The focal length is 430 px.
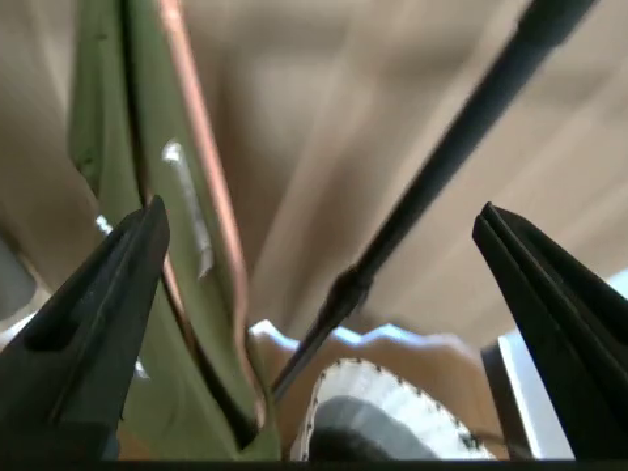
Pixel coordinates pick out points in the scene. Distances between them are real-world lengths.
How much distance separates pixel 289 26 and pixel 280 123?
0.152 m

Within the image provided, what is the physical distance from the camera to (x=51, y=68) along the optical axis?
473 millimetres

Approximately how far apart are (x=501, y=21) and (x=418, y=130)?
7.32 inches

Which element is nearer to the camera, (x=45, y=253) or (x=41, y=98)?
(x=41, y=98)

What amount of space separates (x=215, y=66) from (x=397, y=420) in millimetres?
700

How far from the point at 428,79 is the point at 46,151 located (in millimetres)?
536

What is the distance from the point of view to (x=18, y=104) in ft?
1.653

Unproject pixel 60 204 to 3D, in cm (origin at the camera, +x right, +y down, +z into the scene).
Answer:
(-41.3, -5.0, 67.4)

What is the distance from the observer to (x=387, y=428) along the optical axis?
2.812 ft

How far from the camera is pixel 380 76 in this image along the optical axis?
0.556 m

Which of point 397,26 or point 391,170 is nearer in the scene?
point 397,26

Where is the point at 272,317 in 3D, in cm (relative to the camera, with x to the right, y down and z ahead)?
(-11.2, 22.3, 115.6)

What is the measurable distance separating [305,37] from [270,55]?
4.6 centimetres

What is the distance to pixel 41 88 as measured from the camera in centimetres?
49.0

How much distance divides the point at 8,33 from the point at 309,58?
1.069 feet

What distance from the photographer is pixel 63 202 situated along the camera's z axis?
668 mm

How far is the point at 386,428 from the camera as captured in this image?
0.861 meters

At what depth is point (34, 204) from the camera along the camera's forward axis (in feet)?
2.176

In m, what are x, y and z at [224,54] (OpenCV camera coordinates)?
(-0.104, -0.211, 0.492)

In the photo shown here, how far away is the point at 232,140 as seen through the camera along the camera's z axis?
0.620 meters
